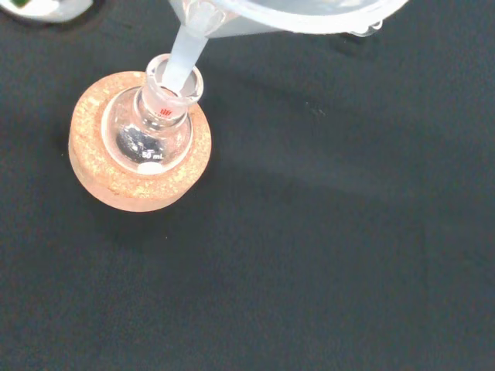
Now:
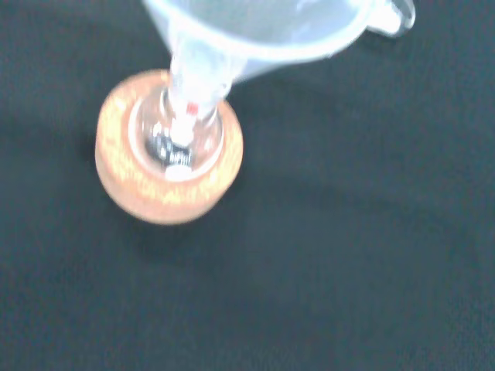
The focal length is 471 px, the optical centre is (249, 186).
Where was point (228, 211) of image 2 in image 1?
[196, 202]
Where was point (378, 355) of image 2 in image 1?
[328, 336]
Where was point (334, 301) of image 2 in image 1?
[291, 287]
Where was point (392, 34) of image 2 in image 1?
[361, 34]
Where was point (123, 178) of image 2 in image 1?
[95, 172]
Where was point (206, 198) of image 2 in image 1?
[175, 191]
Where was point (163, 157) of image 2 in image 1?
[135, 153]
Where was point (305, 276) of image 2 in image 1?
[265, 264]
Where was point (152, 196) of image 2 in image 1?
[123, 189]
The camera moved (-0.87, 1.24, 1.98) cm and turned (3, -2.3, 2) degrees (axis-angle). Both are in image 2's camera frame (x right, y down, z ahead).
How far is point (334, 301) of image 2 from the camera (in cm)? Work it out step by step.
Same point in image 1: (291, 287)
Lens distortion: small
Without the rotation = (291, 287) rotated by (-3, 2.3, -2) degrees = (315, 312)
Shift in x = 315 - 334 = -19 px
Pixels from centre = 315 - 249 = 66 px
Depth = (focal length * move right - pixels from centre * move ahead) / shift = (471 * (-0.87) - 66 * 1.98) / (-19) = (-409.77 - 130.68) / (-19) = -540.45 / (-19) = 28.4 cm
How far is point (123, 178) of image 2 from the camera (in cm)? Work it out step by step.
Same point in image 1: (95, 172)
Lens distortion: small
Without the rotation = (95, 172) rotated by (-3, 2.3, -2) degrees = (116, 202)
Shift in y = 202 - 178 = 24 px
Pixels from centre = 202 - 186 = 16 px
Depth = (focal length * move down - pixels from centre * move ahead) / shift = (471 * 1.24 - 16 * 1.98) / 24 = (584.04 - 31.68) / 24 = 552.36 / 24 = 23.0 cm
